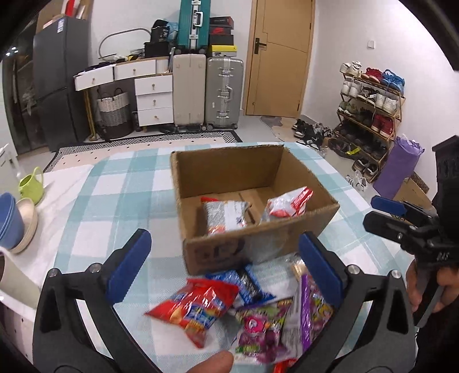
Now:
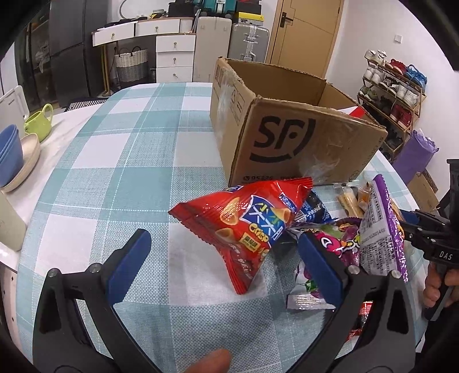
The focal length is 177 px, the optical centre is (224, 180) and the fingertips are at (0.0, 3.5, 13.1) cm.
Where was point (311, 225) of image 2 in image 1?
[247, 308]
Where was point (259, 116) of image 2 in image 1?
[191, 249]
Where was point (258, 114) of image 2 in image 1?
[190, 248]
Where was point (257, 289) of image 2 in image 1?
[211, 346]
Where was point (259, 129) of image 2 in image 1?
[195, 254]
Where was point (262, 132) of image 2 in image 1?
[199, 254]
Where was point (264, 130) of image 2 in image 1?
[200, 253]
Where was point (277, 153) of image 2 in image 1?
[218, 259]
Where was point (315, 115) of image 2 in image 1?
[241, 235]
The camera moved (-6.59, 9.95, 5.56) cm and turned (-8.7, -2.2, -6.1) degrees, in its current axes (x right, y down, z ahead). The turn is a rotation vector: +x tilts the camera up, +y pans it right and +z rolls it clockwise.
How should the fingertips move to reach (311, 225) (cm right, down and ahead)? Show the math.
In image 1: (247, 308)
Lens distortion: too large to triangulate
Estimated depth ≈ 15.9 cm
Right of the camera ≈ 8.8 cm
Down from the camera ≈ 4.6 cm
From the fingertips = (right, down, depth) - fingertips = (8.8, 4.6, 15.9) - (0.0, 3.5, 13.1) = (8.8, 1.1, 2.8) cm
Would closing now pinch that exact spot? no
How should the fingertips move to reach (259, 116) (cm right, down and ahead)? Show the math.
In image 1: (191, 249)
Lens distortion: too large to triangulate
Estimated depth ≈ 14.4 cm
Right of the camera ≈ 3.0 cm
Down from the camera ≈ -5.5 cm
From the fingertips = (right, down, depth) - fingertips = (3.0, -5.5, 14.4) - (0.0, 3.5, 13.1) = (3.0, -9.0, 1.3) cm
Would closing now pinch that exact spot? no
